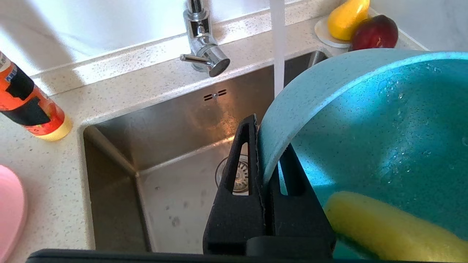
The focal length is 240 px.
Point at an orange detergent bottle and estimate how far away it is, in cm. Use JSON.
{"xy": [29, 109], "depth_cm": 32.3}
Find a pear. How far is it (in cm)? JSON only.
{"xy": [347, 14], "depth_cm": 44.9}
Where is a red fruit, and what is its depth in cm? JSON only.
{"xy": [374, 31], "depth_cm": 40.4}
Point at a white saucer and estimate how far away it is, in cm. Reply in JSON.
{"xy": [321, 34], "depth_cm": 51.3}
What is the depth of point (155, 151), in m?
0.540
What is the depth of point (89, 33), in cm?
40.3
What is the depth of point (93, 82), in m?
0.458
